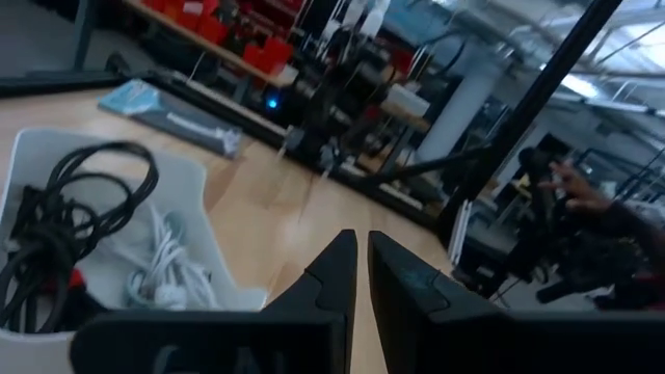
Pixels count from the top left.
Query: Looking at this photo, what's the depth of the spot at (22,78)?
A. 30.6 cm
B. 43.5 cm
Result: B
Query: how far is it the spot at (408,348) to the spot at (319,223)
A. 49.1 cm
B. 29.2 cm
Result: A
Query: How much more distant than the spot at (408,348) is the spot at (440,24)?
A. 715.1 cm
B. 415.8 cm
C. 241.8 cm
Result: B
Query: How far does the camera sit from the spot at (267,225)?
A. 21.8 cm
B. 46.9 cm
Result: B
